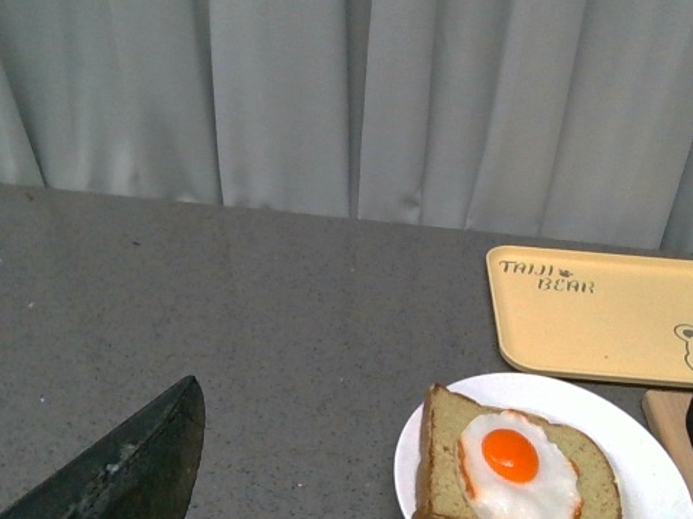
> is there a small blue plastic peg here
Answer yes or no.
no
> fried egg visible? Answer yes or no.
yes
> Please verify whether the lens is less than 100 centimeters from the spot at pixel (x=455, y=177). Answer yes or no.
yes
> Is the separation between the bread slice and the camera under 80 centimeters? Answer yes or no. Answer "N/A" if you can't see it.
yes
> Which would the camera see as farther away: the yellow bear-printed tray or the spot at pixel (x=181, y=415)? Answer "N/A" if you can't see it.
the yellow bear-printed tray
